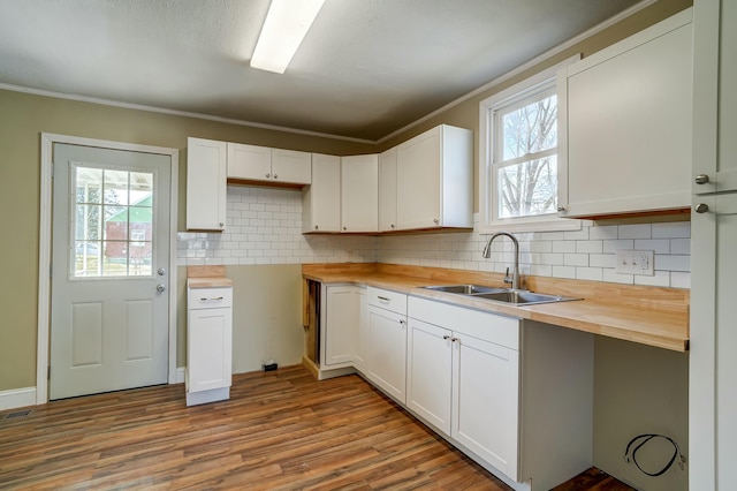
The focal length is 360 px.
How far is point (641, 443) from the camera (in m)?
1.769
